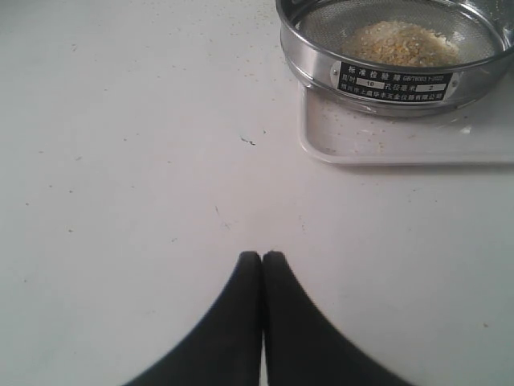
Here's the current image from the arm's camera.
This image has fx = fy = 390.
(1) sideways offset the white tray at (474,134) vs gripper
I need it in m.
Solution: right: 0.162 m
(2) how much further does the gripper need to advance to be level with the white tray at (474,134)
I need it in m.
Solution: 0.190 m
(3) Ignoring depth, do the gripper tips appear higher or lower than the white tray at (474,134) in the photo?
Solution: lower
